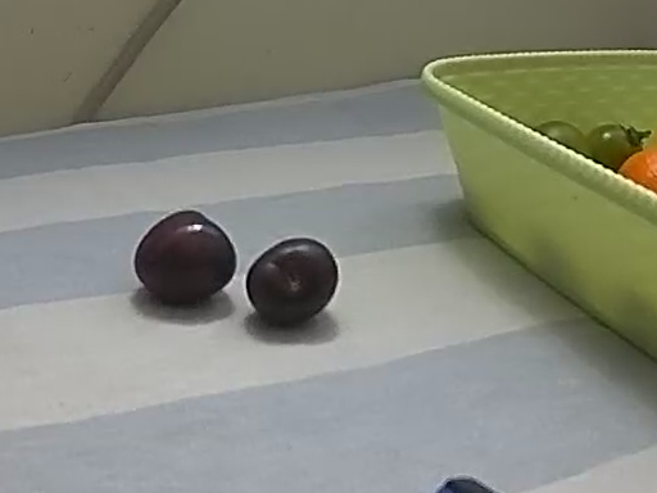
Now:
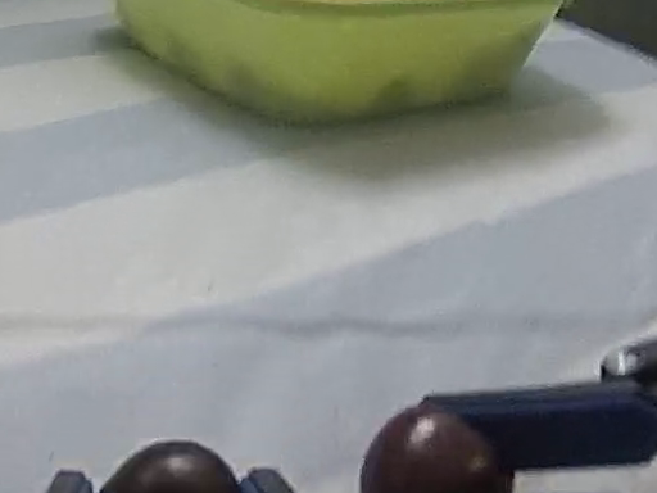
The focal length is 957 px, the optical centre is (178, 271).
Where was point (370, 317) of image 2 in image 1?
out of view
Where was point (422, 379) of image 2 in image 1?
out of view
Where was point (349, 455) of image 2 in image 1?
out of view
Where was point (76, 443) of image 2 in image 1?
out of view
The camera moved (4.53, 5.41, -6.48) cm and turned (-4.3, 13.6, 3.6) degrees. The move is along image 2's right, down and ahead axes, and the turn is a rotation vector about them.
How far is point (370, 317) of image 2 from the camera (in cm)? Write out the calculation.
Same point in image 1: out of view, so can't triangulate
Depth by eye ≈ 24.1 cm
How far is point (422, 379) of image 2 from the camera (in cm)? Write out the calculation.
Same point in image 1: out of view, so can't triangulate
Depth by eye ≈ 22.2 cm
